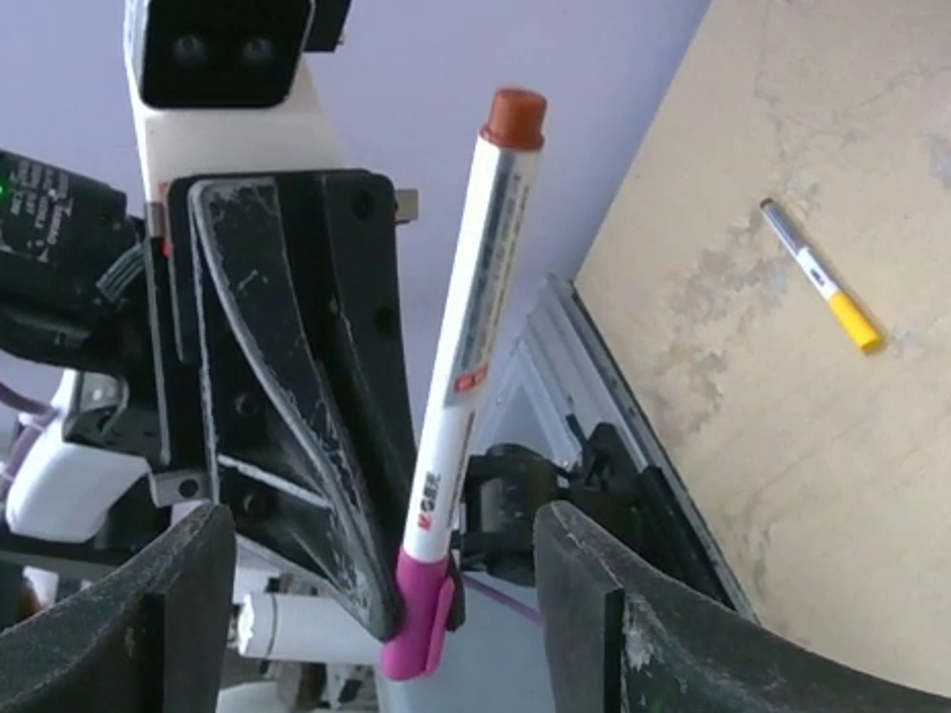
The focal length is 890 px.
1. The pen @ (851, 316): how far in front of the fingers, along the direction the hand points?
Something like 10.5 in.
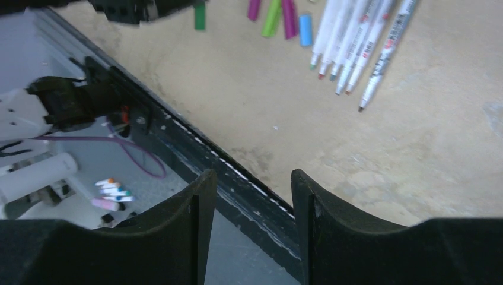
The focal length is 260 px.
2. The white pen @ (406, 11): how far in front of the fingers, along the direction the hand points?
Something like 5.8 in.
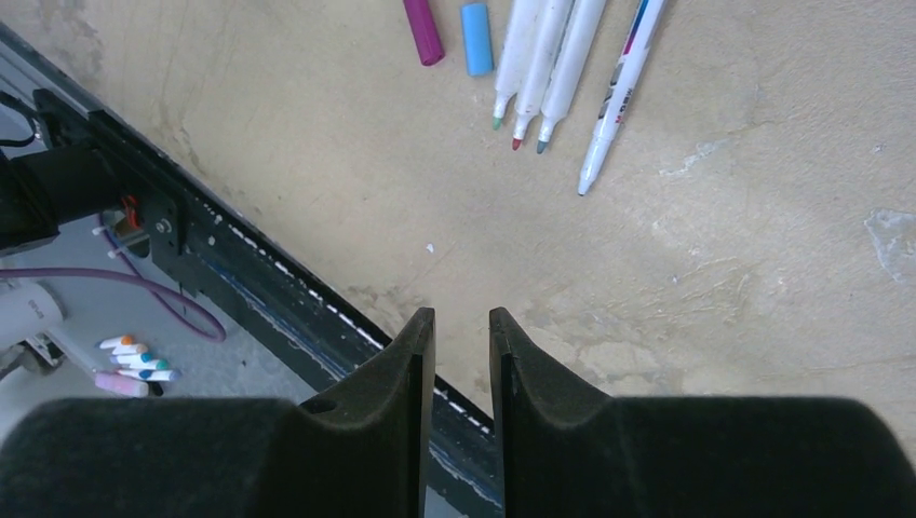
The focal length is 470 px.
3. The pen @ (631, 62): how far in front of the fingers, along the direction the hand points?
Something like 3.9 in.
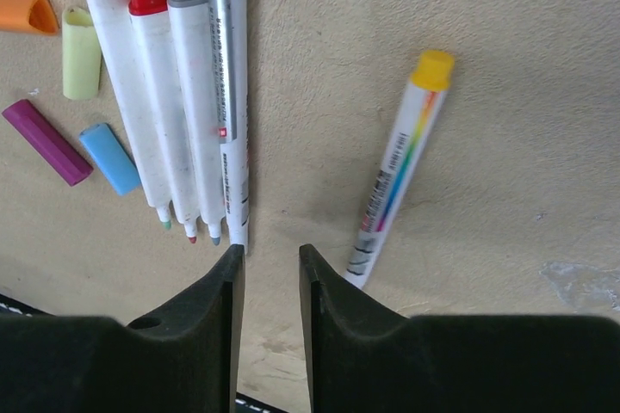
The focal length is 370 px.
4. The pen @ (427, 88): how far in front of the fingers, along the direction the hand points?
Something like 0.4 in.
